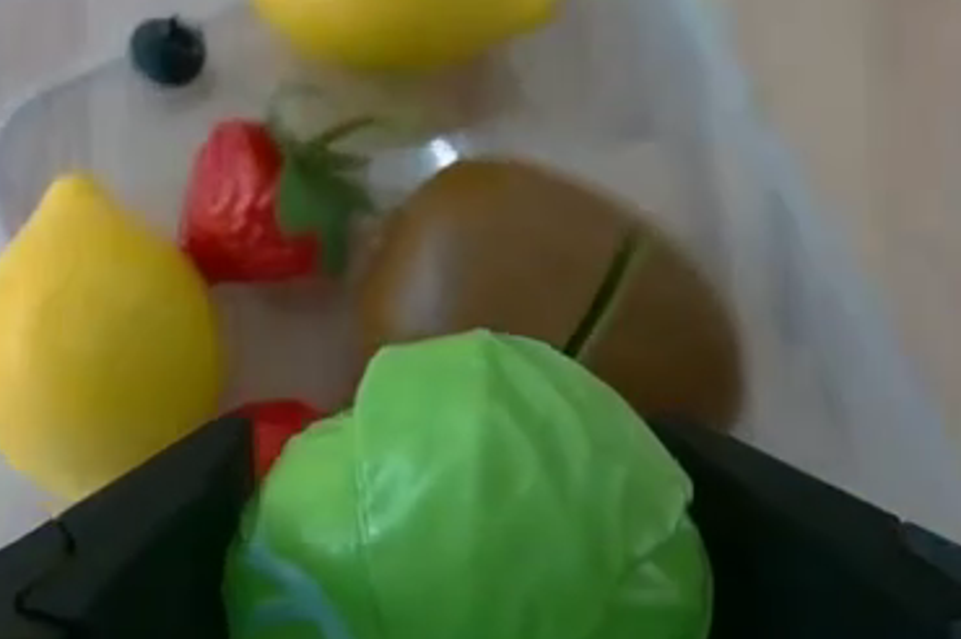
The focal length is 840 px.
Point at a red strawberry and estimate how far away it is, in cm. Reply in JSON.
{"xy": [245, 201], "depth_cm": 14.4}
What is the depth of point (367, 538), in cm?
7.6
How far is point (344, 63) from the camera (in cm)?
15.6
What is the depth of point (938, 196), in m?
0.17
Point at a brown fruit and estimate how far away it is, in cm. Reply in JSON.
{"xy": [528, 263], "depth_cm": 12.5}
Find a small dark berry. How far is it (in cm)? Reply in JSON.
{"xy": [170, 50], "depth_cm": 16.9}
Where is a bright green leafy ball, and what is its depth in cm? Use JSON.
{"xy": [468, 551], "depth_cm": 7.4}
